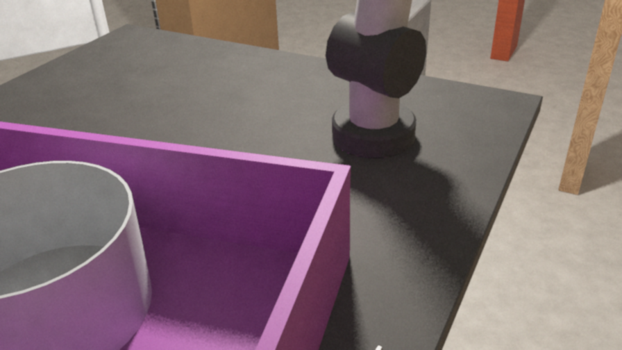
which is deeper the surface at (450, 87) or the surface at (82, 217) The surface at (450, 87)
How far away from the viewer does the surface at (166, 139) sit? Approximately 34.9 in
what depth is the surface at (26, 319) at Approximately 18.9 in
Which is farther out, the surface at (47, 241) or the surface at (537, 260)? The surface at (537, 260)
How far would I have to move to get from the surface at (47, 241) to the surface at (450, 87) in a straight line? Approximately 26.1 in
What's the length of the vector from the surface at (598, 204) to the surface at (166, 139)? Approximately 67.7 in
